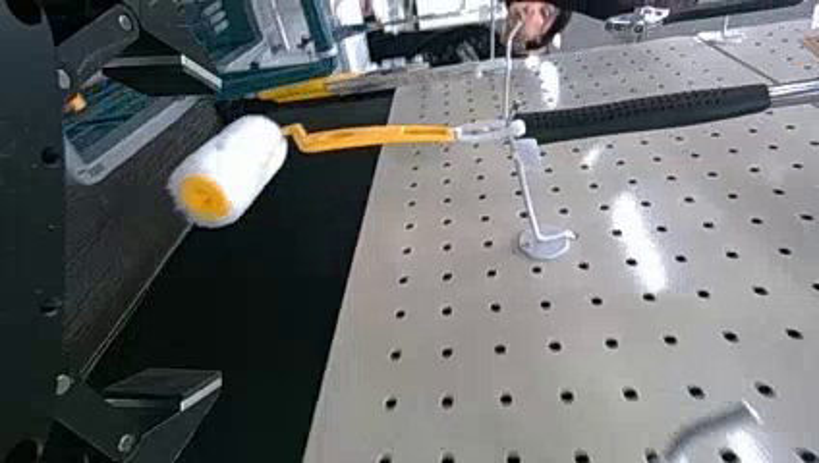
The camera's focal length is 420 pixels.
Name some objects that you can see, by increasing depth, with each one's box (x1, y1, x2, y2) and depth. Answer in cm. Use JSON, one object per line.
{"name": "black handled tool", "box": [516, 79, 819, 145], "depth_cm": 22.3}
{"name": "white paint roller", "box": [168, 116, 288, 228], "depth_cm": 22.7}
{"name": "yellow handled tool", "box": [284, 123, 456, 152], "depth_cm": 24.7}
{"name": "white hook stand", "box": [504, 23, 576, 260], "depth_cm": 28.4}
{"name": "white hook stand", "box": [697, 15, 746, 44], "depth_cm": 51.3}

